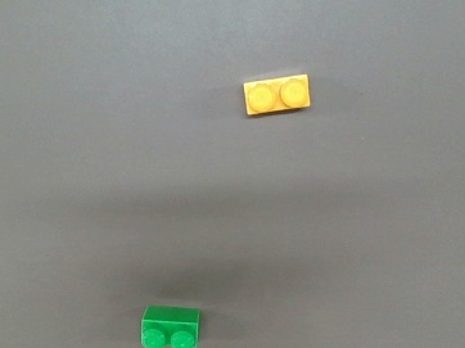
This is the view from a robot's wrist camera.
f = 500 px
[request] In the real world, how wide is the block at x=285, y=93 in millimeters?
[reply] About 31 millimetres
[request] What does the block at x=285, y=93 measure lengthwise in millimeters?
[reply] About 61 millimetres
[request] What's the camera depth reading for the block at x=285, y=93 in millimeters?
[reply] About 480 millimetres
